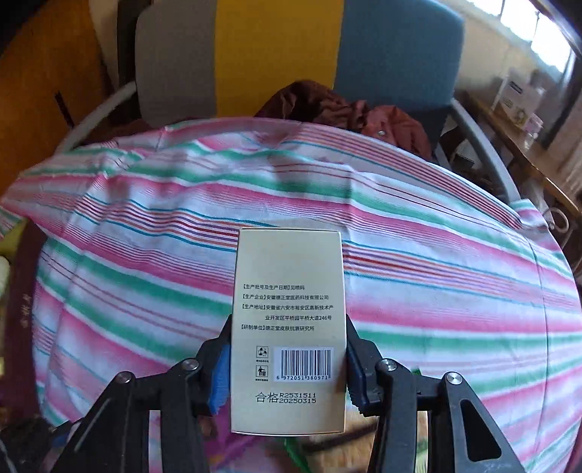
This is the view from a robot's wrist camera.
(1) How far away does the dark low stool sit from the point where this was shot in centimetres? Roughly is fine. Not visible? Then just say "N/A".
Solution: N/A
(2) I'm checking: the point at (291, 101) further than 80 cm from the camera? Reply YES or NO.
Solution: NO
